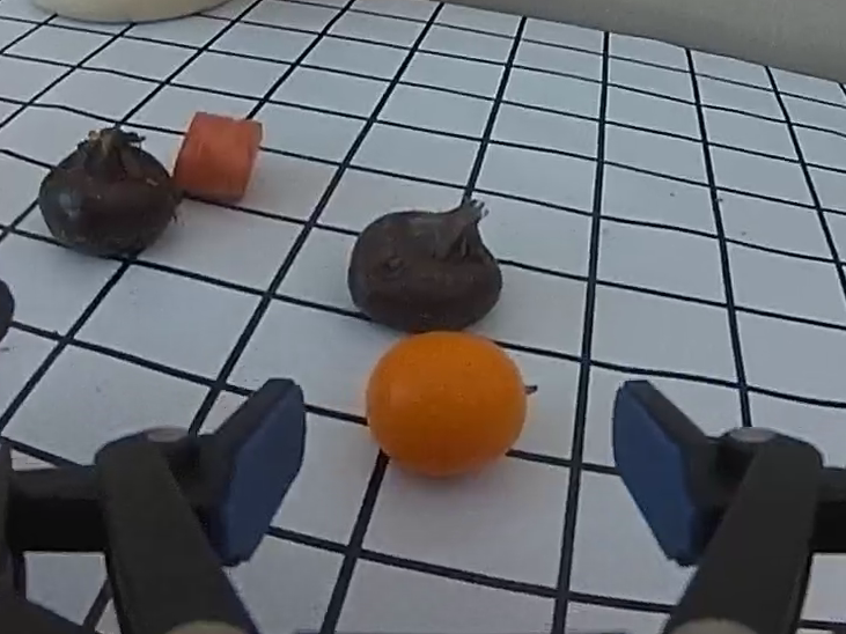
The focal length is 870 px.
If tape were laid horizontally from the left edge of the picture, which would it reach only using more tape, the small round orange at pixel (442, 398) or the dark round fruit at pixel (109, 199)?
The small round orange.
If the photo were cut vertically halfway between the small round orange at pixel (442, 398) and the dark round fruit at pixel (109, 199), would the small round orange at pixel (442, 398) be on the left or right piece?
Right.
